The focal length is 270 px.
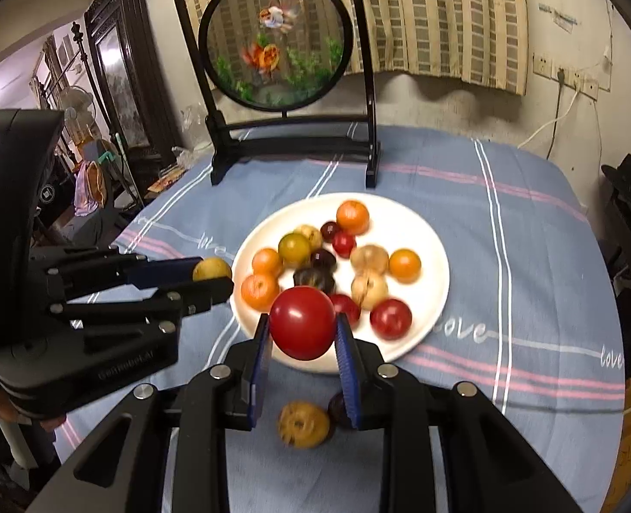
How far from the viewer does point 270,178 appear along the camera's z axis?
0.50 m

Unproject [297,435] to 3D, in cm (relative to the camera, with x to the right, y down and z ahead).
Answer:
(-1.4, 14.9, 18.4)

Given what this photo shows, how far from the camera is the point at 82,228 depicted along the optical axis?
1311mm

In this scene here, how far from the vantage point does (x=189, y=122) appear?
1.26 metres

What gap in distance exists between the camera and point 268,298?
27.8 centimetres

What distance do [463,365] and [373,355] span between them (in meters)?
0.20

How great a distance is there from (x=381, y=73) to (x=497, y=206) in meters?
0.81

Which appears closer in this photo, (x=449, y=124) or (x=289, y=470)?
(x=289, y=470)

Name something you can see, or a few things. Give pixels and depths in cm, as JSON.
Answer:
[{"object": "red tomato", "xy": [302, 322], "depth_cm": 10.3}, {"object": "speckled yellow fruit", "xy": [303, 423], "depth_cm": 18.9}]

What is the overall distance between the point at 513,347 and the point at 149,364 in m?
0.31

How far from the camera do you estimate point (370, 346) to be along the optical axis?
9.4cm

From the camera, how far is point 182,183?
0.55 meters

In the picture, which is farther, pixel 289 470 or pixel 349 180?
pixel 349 180

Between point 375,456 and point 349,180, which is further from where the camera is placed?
point 349,180

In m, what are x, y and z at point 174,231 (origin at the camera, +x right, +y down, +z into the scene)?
(-0.256, -0.045, 0.433)

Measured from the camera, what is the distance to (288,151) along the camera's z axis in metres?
0.52

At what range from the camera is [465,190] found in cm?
37.9

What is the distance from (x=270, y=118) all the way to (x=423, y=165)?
31.2cm
